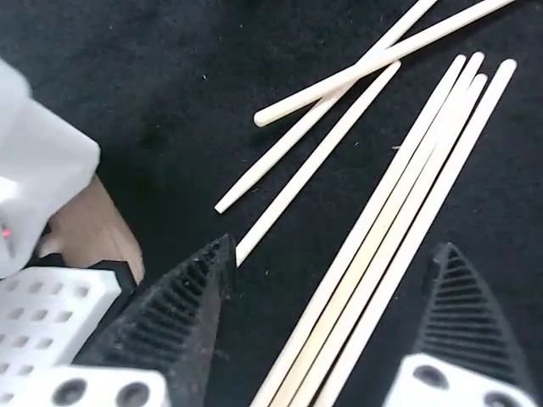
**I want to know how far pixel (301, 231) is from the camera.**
15.3 cm

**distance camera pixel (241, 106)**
16.4 cm

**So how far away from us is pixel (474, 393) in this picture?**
7.1 cm

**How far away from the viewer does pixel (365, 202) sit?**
15.2 cm

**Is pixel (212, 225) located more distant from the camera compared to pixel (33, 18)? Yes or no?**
no

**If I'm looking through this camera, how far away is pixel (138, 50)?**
17.1 cm

